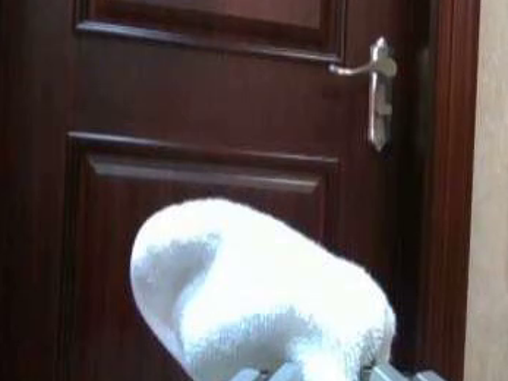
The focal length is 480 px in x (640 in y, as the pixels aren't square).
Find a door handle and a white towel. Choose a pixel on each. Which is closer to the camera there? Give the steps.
Door handle: pixel (381, 68), depth ≈ 81.7 cm
White towel: pixel (234, 290), depth ≈ 18.9 cm
Comparison: 18.9 < 81.7
Closer to the camera: white towel
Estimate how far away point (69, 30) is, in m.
0.748
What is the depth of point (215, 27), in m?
0.788
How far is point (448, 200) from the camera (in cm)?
72.9
